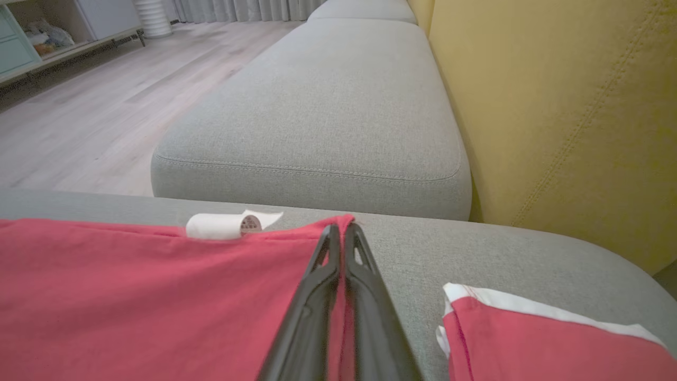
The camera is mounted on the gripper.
Operator: Identify whichever of the yellow backrest at (555,106) and the spot at (524,110) lies farther from the camera.
Robot: the spot at (524,110)
Operator: What's farther from the viewpoint: the spot at (75,137) or the spot at (573,260)?
Robot: the spot at (75,137)
Operator: From the camera's point of view, which is nearer: the spot at (584,238) or the spot at (102,52)?
Robot: the spot at (584,238)
Operator: How far off is the spot at (494,66) from whoever took this picture? Round it.
Robot: 43 centimeters
